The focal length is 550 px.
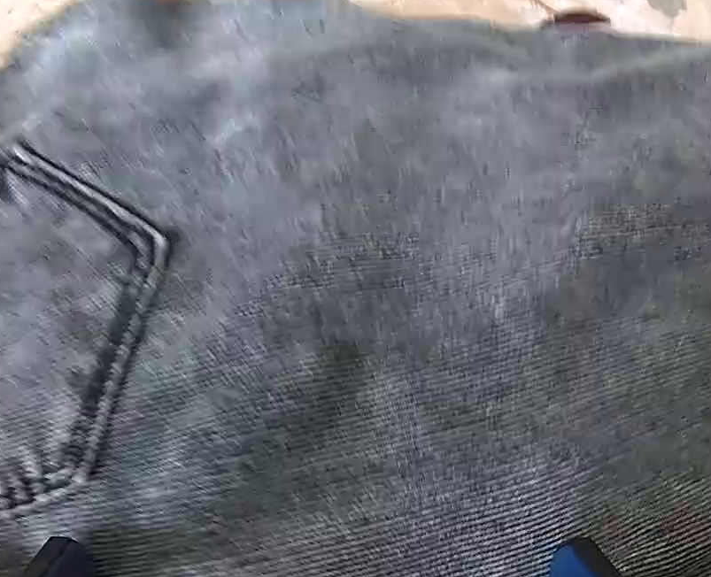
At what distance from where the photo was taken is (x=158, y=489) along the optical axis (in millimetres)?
100

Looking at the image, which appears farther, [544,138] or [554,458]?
[544,138]

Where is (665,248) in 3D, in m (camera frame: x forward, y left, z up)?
(0.139, -0.089, 0.015)

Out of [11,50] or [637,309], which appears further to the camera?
[11,50]

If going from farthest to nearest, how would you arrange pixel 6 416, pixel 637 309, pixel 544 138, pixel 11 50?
pixel 11 50, pixel 544 138, pixel 637 309, pixel 6 416

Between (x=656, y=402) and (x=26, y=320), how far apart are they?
6.06 inches

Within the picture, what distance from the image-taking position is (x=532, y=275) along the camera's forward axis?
0.131 m

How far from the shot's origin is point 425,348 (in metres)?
0.120

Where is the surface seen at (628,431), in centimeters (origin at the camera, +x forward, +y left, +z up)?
(11.5, -6.6, -3.1)

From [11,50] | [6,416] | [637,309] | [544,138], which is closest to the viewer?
[6,416]

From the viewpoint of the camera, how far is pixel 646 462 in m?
0.111

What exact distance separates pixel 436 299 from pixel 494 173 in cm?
4.4

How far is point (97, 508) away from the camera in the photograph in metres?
0.097

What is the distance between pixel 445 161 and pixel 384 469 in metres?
0.083

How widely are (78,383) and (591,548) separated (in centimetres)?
11.4

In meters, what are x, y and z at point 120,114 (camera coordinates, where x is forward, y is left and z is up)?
(0.142, 0.066, 0.053)

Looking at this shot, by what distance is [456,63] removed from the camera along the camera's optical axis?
16.7 cm

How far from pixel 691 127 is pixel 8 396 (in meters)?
0.226

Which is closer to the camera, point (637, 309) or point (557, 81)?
point (637, 309)

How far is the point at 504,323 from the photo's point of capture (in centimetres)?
12.4

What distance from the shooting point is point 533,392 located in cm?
11.7

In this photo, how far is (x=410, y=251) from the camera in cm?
13.0
